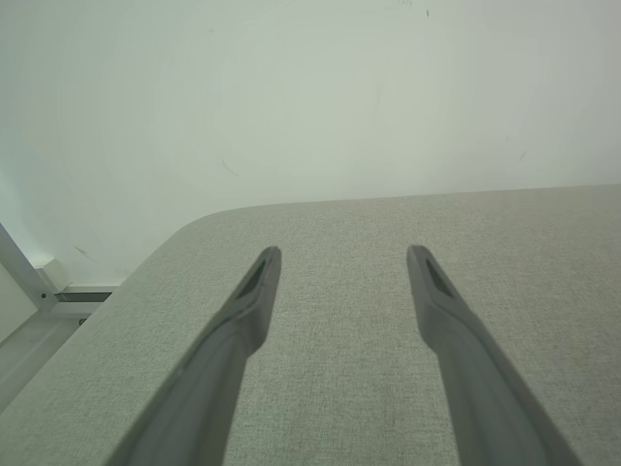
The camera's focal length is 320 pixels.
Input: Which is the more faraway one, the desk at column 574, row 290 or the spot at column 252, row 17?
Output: The spot at column 252, row 17 is deeper.
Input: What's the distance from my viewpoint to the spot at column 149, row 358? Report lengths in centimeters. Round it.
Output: Estimated at 28 cm.
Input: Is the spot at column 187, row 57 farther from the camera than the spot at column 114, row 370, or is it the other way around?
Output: The spot at column 187, row 57 is further away.
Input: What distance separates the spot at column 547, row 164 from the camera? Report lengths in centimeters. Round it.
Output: The depth is 58 cm.
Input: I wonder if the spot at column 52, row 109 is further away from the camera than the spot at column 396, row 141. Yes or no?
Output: Yes.
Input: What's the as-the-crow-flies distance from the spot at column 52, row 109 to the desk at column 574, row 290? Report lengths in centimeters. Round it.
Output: About 95 cm.
